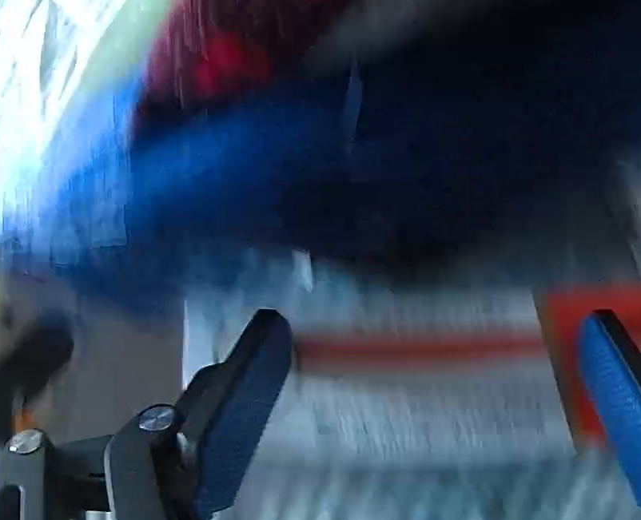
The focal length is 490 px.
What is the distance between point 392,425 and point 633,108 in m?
0.107

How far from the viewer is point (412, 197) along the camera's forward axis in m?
0.117

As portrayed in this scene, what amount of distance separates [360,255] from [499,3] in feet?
0.255

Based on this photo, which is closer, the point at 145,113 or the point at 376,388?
the point at 145,113

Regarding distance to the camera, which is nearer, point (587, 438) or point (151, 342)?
point (587, 438)

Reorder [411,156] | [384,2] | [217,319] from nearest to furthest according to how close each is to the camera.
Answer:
[384,2] < [411,156] < [217,319]

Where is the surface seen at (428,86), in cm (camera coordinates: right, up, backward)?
(2.2, 3.7, -9.9)

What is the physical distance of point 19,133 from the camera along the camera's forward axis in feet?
0.651

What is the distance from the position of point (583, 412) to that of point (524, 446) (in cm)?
1.9

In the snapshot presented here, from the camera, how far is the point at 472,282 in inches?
5.47

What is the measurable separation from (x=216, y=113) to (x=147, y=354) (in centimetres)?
9.0

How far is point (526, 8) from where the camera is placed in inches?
3.38

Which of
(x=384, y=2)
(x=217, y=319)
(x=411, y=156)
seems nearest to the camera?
(x=384, y=2)

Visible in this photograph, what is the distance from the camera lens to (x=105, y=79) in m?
0.189

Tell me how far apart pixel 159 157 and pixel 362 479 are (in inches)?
3.98

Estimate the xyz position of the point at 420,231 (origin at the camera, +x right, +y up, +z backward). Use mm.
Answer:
(27, 8, -131)

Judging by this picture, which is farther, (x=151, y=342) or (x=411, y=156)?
(x=151, y=342)

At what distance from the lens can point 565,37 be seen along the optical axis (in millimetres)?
92

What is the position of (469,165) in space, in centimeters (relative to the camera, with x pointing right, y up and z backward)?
(3.5, 2.2, -11.0)

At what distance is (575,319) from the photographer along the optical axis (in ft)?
0.391

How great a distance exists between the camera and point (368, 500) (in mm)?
132

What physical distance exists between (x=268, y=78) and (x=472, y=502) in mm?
122

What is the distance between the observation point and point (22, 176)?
0.191 meters
